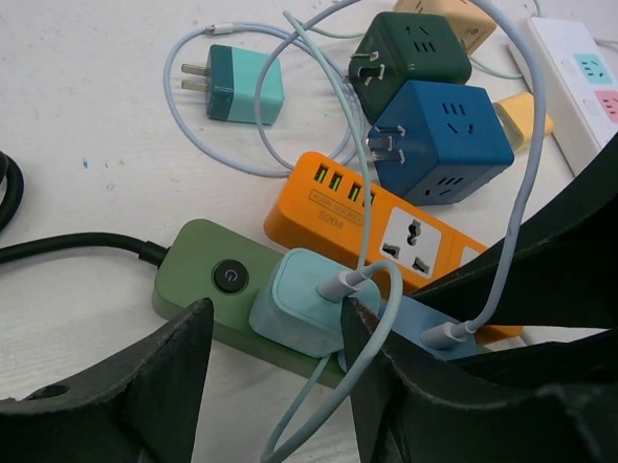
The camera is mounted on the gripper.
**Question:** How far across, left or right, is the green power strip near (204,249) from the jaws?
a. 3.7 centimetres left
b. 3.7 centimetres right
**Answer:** a

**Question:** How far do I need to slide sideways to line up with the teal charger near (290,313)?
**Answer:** 0.4 centimetres right

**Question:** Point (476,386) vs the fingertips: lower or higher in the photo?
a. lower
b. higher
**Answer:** a

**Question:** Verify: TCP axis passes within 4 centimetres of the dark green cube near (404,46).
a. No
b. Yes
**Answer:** a

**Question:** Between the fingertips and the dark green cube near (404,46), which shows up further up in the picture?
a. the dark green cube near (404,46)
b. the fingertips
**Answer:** a

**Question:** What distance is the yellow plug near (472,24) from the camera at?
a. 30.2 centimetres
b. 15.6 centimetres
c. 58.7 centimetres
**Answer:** a

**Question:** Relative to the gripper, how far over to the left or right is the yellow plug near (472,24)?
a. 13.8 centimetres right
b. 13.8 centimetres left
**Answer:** a

